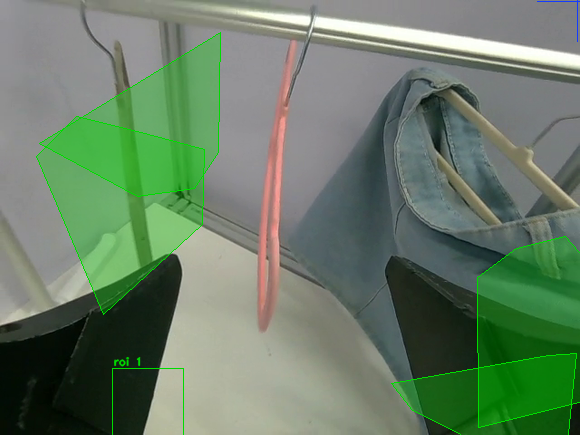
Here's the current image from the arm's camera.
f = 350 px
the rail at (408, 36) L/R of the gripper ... right
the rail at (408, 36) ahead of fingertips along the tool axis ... 18.3 centimetres
